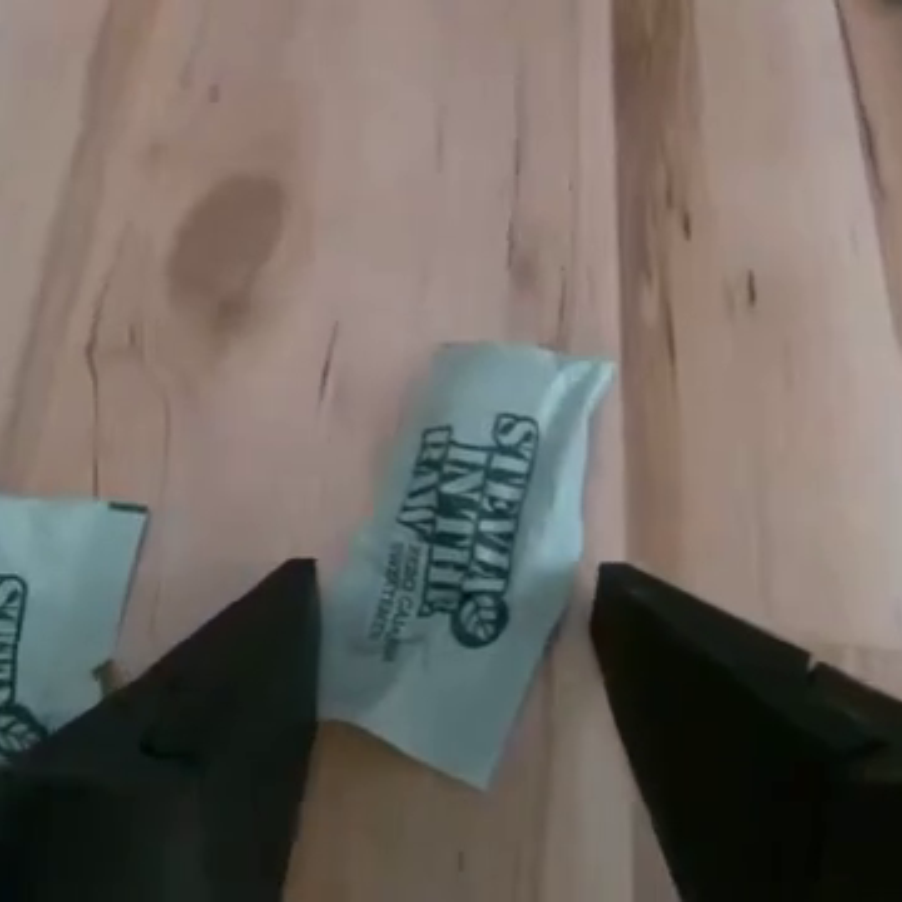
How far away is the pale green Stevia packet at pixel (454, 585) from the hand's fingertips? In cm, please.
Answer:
0.7 centimeters
